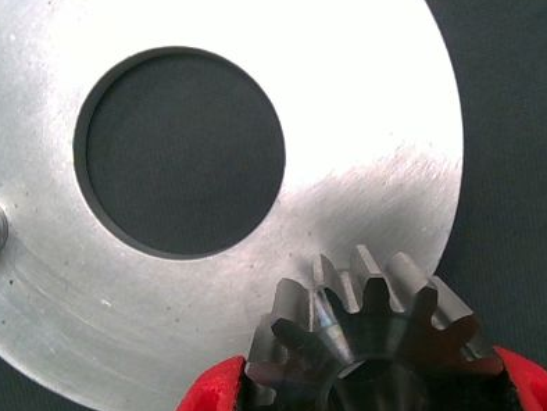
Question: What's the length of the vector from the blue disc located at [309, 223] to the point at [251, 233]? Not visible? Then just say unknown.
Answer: unknown

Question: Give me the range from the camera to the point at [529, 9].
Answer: around 5.3 inches

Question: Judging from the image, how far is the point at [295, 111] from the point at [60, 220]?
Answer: around 2.5 inches

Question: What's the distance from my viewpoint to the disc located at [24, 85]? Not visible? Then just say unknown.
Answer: around 5.3 inches

